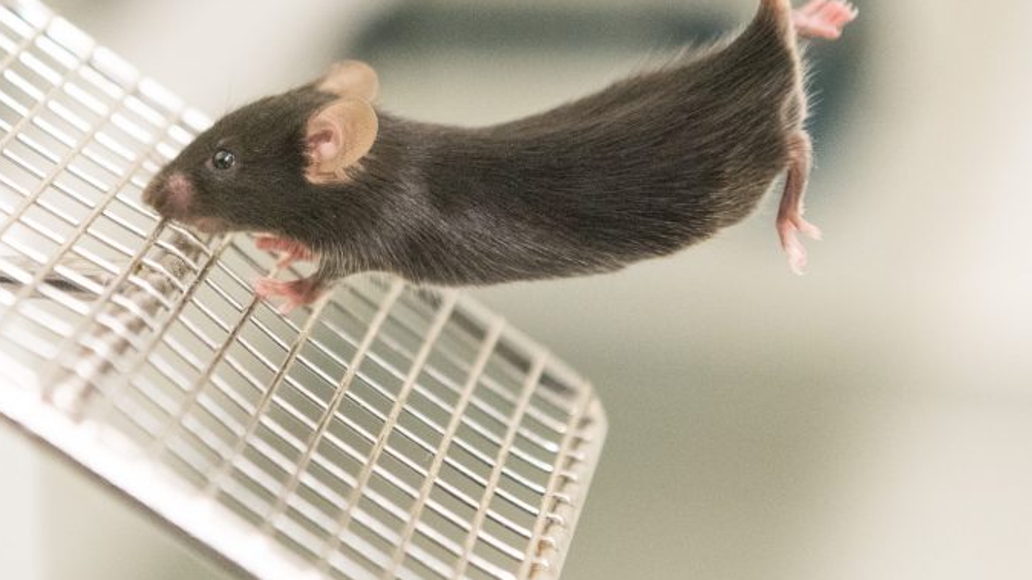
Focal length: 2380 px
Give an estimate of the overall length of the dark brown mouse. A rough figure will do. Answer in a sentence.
From one end to the other, the dark brown mouse is roughly 0.09 meters.
